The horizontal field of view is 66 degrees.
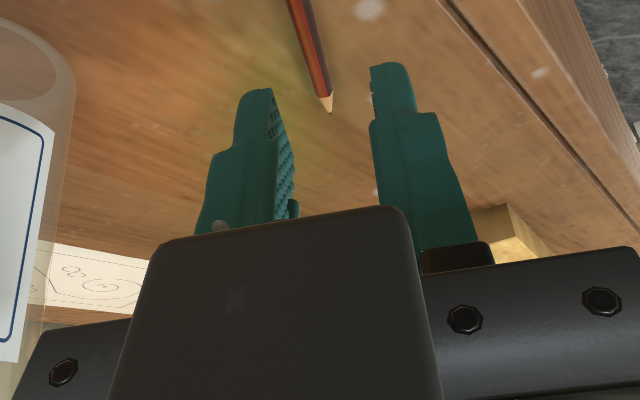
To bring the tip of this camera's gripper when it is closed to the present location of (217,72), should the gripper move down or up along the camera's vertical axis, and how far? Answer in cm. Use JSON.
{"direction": "up", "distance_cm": 2.1}

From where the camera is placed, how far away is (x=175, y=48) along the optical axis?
0.172 m

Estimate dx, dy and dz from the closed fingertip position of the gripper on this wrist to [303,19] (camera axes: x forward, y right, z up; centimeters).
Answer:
(0.0, -0.8, 3.0)

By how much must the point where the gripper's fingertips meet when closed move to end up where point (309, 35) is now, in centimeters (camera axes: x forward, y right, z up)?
(0.7, -0.6, 2.7)

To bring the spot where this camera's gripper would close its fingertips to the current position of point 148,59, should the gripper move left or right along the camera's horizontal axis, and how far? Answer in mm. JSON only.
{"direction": "left", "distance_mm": 64}

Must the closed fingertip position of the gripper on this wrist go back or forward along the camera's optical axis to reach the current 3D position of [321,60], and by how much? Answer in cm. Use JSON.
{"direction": "forward", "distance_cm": 1.9}

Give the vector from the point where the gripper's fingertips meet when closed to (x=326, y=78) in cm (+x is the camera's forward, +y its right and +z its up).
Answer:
(2.9, 0.0, 1.8)

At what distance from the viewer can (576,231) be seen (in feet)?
1.283

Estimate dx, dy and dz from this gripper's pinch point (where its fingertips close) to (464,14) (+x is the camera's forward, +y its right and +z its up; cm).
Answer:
(1.7, 4.8, 3.8)

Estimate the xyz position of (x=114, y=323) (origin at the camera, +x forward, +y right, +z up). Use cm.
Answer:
(8.1, -3.4, -2.0)

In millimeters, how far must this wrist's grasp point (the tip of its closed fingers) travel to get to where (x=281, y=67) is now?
41

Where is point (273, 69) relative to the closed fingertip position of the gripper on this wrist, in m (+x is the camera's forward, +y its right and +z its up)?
(0.030, -0.020, 0.022)

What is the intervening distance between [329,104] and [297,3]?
2.17 inches

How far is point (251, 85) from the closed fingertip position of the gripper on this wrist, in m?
0.051

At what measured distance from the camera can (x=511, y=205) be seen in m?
0.330

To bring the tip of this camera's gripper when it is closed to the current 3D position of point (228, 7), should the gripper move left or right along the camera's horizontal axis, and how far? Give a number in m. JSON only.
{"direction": "left", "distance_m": 0.032}

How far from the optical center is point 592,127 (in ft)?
0.823

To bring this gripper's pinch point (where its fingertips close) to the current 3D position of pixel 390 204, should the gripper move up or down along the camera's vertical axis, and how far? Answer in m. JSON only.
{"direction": "down", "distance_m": 0.028}
